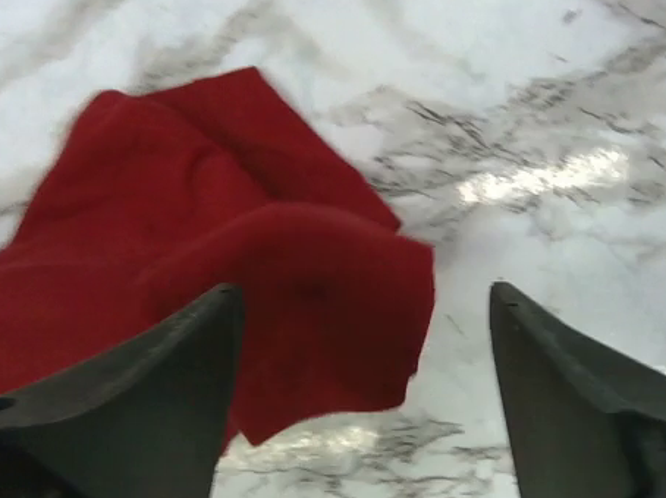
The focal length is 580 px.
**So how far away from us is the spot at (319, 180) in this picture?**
0.275 m

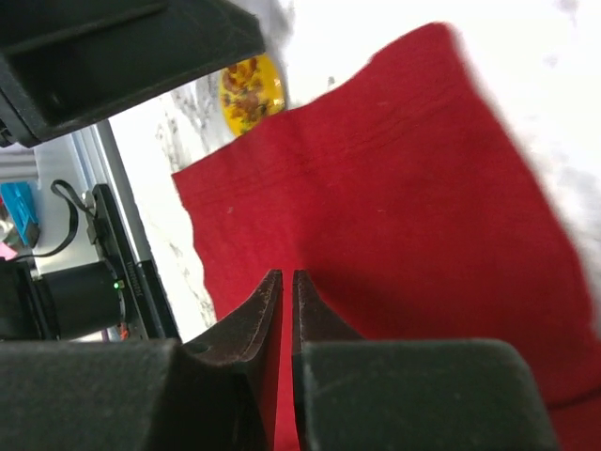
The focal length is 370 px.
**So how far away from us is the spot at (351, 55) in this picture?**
0.130 m

